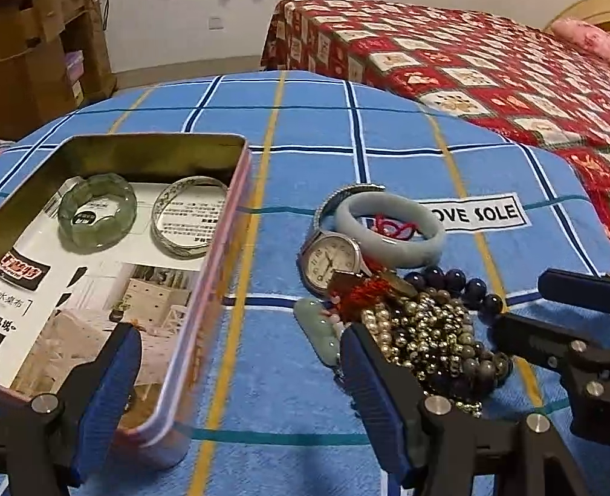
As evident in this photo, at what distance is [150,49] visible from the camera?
1.869m

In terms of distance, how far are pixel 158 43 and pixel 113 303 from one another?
2.221m

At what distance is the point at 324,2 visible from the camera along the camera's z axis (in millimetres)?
1083

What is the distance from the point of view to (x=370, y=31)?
748 millimetres

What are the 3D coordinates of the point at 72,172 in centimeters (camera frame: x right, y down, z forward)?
(-18.5, -6.1, 25.3)

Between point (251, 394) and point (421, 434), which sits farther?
point (251, 394)

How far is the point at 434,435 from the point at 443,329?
106mm

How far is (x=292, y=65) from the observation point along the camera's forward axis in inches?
45.24

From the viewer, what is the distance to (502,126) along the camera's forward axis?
0.410 meters

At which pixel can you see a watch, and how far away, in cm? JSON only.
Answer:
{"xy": [326, 267], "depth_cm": 20.7}

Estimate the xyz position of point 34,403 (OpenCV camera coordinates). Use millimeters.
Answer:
(-59, 37, 62)

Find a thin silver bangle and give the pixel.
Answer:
(188,214)

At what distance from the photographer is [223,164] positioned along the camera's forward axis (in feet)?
0.837

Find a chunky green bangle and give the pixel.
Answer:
(97, 213)

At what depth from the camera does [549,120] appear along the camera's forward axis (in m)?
0.431

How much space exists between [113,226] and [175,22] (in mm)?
2143

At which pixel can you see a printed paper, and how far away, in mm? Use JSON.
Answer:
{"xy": [54, 319], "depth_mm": 173}

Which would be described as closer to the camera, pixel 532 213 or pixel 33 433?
pixel 33 433

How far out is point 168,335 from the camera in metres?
0.179

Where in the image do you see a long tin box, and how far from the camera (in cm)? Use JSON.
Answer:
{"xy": [90, 276], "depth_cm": 19.9}

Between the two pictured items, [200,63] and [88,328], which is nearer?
[88,328]

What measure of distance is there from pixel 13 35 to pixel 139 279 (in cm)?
110.2
